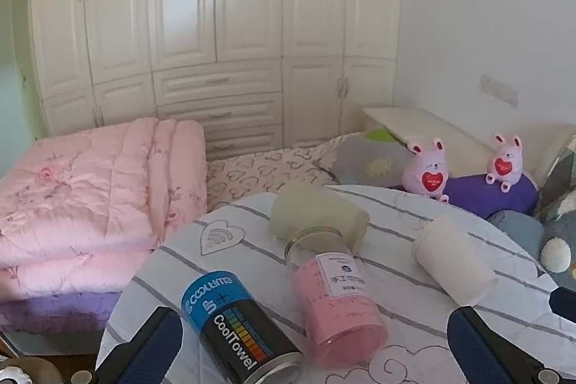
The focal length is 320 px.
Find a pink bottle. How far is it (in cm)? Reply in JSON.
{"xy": [344, 326], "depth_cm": 23.6}
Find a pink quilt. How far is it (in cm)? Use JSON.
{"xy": [86, 204], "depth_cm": 75.0}
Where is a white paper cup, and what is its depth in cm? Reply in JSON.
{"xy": [442, 248], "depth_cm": 32.4}
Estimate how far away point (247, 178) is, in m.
1.40
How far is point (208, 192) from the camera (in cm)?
130.7
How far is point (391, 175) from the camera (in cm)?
116.1
